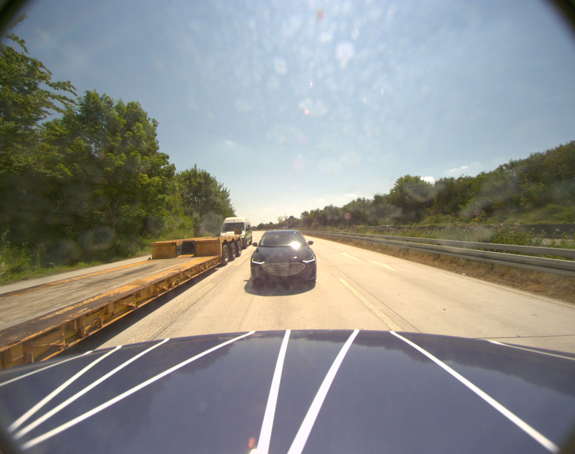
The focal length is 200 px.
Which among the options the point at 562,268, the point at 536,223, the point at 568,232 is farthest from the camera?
the point at 536,223

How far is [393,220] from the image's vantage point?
1526 inches

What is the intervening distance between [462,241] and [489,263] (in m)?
2.45

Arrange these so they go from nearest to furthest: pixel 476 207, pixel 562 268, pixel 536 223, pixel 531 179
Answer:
pixel 562 268
pixel 536 223
pixel 531 179
pixel 476 207

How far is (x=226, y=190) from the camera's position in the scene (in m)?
43.8

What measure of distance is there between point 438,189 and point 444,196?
2485mm

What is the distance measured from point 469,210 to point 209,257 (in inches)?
1178

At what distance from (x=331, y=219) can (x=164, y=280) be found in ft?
234

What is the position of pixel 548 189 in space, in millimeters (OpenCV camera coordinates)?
(23479, -3574, 18272)

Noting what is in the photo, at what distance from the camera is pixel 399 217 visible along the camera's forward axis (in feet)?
124

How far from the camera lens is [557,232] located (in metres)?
14.9

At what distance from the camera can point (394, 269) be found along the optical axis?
7.51 meters

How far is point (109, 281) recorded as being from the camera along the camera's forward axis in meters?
5.00

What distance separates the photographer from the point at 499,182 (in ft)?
74.0

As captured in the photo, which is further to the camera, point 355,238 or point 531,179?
point 531,179

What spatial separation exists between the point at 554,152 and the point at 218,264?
28535 mm

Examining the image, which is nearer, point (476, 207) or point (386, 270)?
point (386, 270)

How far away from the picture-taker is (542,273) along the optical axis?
4493 millimetres

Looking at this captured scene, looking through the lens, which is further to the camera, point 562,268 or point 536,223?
point 536,223

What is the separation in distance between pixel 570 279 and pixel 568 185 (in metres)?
23.1

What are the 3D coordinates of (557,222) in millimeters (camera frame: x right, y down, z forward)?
(20880, -556, 15696)

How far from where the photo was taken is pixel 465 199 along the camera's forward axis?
25917mm

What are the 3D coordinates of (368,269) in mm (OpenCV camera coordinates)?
(2976, 1521, 7555)
